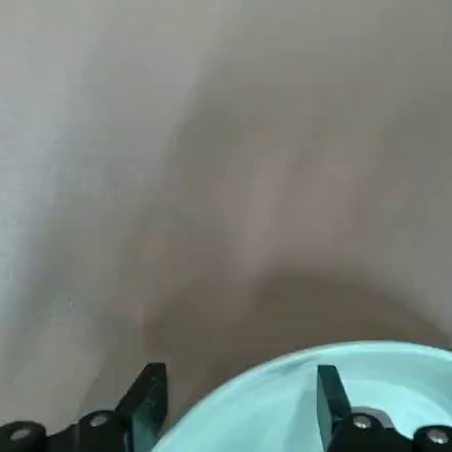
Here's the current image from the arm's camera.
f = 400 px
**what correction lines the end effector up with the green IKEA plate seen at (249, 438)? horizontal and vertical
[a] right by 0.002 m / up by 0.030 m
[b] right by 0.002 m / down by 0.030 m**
[b] right by 0.002 m / down by 0.030 m

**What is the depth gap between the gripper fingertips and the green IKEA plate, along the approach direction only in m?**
0.009 m

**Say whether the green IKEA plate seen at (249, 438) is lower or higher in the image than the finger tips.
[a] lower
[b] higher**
[a] lower

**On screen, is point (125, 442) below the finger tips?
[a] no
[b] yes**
[b] yes

